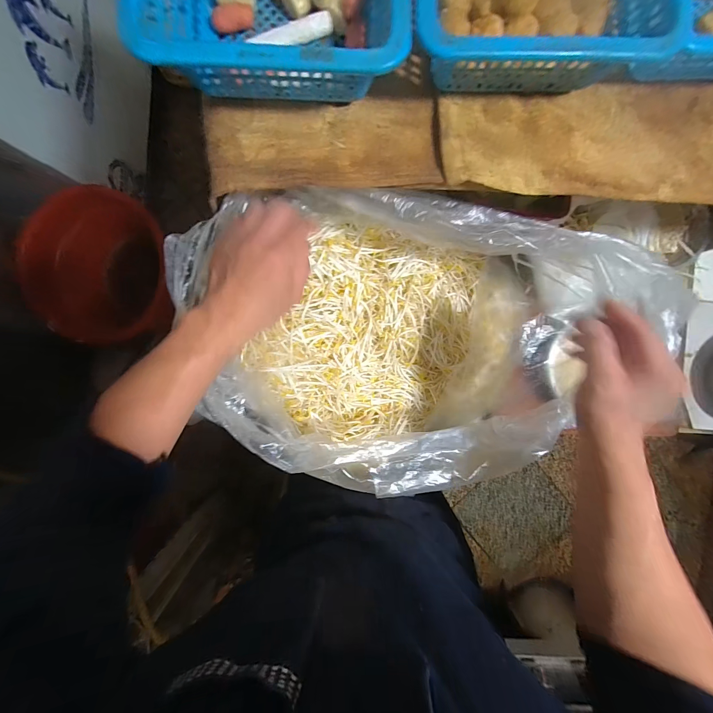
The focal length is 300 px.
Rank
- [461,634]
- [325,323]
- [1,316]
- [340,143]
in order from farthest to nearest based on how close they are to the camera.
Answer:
[1,316] → [325,323] → [340,143] → [461,634]

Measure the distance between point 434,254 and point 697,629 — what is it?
1.733ft

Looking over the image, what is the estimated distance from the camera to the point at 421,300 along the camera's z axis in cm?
52.6

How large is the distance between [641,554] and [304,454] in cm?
35.9

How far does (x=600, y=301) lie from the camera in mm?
314

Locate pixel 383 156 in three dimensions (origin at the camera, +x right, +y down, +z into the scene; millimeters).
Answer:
(26, -196, 293)

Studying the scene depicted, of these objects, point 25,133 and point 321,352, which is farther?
point 25,133

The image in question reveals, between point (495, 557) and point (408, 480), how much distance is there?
55.17 inches

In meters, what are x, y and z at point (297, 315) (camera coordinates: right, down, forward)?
(-0.091, -0.063, 0.462)

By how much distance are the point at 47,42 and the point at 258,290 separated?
1.191 m

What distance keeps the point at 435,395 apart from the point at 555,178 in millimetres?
367

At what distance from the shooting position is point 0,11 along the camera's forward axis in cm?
70.0

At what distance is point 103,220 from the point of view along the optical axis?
3.043 ft

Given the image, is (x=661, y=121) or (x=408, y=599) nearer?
(x=408, y=599)

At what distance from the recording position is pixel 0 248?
3.351 ft

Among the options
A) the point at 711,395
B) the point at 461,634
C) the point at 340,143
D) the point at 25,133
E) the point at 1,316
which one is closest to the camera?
the point at 461,634

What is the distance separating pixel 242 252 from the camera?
0.918 feet

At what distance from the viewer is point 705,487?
1470 mm

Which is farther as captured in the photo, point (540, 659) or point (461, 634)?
point (540, 659)

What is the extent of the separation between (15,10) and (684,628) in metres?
1.629

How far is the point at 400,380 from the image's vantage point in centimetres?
54.1

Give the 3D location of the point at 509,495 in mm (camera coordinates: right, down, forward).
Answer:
(717, 653, 1405)

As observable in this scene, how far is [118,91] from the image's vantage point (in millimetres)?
1018
